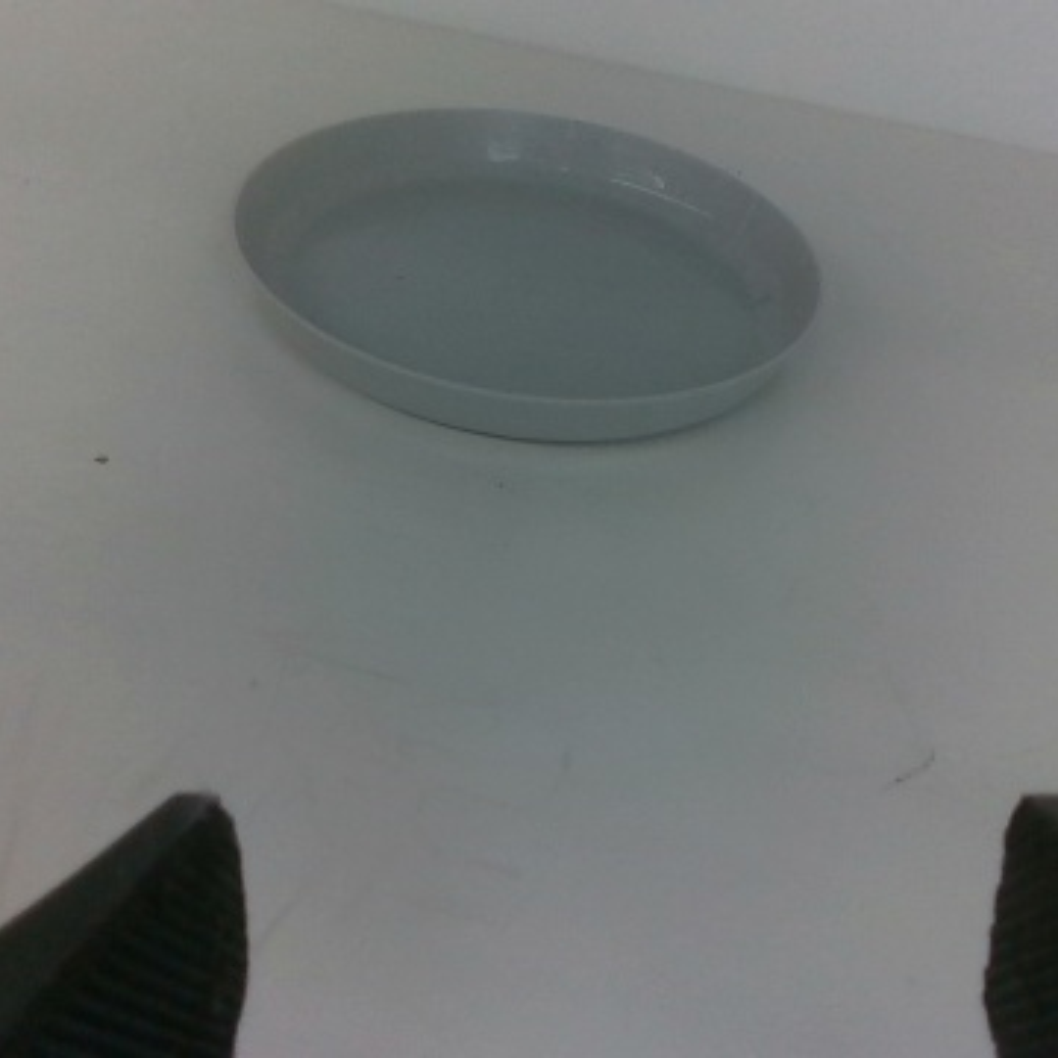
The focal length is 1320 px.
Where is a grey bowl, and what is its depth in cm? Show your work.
Pixel: (521, 268)
Edges: (238, 235), (812, 317)
Size in the image = √((812 − 238)² + (317 − 235)²) = 580 px
Real size ≈ 17.8 cm
Depth = focal length × real size / size in the image = 1320 × 17.8 / 580 = 40.5 cm
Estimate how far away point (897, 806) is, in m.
0.28
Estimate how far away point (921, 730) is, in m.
0.30
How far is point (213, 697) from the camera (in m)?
0.28
